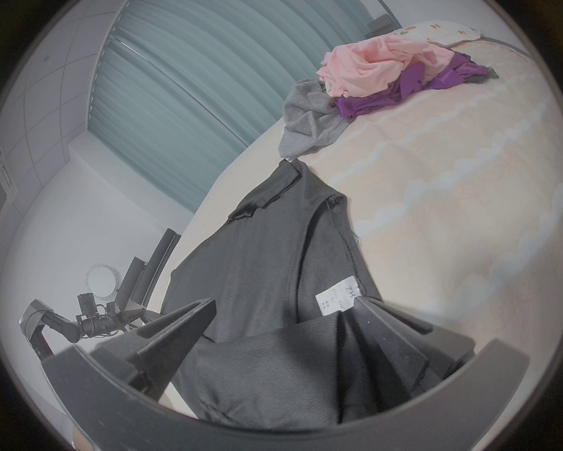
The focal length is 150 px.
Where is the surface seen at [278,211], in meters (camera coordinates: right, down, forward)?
(-0.004, -0.019, 0.206)

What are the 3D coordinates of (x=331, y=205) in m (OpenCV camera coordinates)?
(0.049, -0.020, 0.142)

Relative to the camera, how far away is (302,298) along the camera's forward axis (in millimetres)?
111

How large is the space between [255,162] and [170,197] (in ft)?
8.211

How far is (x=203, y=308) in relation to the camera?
75mm

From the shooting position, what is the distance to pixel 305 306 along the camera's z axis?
4.14 inches

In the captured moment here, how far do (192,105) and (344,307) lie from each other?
6.308 feet

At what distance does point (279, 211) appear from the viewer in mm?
203

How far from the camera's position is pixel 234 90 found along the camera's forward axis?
1067 mm

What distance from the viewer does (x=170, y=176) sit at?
189.9 cm

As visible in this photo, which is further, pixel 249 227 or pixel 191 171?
pixel 191 171

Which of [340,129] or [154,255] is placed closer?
[340,129]

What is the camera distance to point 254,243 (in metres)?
0.203

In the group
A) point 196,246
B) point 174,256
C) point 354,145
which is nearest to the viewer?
point 354,145

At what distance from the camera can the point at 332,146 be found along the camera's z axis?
22.1 centimetres

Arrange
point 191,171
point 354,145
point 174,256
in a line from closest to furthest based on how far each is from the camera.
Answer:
1. point 354,145
2. point 174,256
3. point 191,171

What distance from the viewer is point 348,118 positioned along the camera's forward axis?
225 millimetres

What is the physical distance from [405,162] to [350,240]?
0.307ft

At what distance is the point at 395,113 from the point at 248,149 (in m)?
0.998

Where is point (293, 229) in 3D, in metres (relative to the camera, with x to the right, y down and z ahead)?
(0.013, 0.005, 0.161)

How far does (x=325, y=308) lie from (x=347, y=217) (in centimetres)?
7.7

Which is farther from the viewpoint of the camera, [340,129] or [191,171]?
[191,171]

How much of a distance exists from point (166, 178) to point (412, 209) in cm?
270.5
